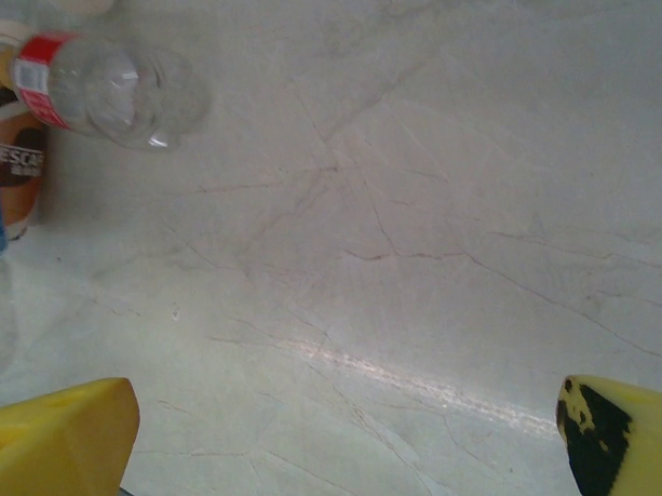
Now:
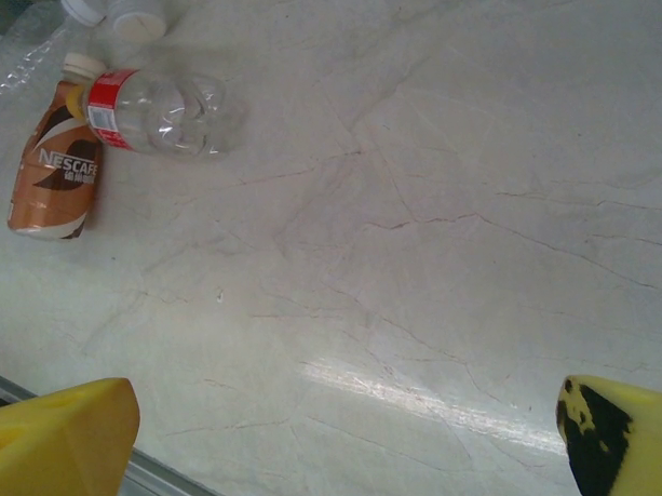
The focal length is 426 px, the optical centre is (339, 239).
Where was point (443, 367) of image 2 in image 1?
[418, 417]
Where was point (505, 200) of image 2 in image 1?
[500, 241]
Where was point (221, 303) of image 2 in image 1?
[177, 321]
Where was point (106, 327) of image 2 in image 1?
[51, 334]
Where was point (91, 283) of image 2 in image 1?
[34, 284]
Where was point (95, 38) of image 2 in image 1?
[33, 1]
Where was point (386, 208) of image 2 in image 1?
[363, 235]
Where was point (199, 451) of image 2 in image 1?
[152, 474]
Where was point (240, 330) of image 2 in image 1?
[197, 352]
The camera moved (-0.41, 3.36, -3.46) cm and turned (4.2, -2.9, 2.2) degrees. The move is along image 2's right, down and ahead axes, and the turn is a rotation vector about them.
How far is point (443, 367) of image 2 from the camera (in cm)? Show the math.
Same point in image 1: (418, 417)
Lens distortion: small
Without the rotation = (418, 417) rotated by (-4.2, 2.9, -2.2) degrees = (451, 453)
Shift in y = 453 - 367 = 86 px
Pixels from centre = 453 - 239 = 214 px
Depth = (focal length * move down - pixels from centre * move ahead) / shift = (426 * 3.36 - 214 * (-3.46)) / 86 = (1431.36 - (-740.44)) / 86 = 2171.8 / 86 = 25.3 cm
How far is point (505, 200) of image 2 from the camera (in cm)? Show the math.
Same point in image 1: (500, 241)
Lens distortion: small
Without the rotation = (500, 241) rotated by (-4.2, 2.9, -2.2) degrees = (526, 266)
Shift in y = 266 - 200 = 66 px
Pixels from centre = 266 - 239 = 27 px
Depth = (focal length * move down - pixels from centre * move ahead) / shift = (426 * 3.36 - 27 * (-3.46)) / 66 = (1431.36 - (-93.42)) / 66 = 1524.78 / 66 = 23.1 cm
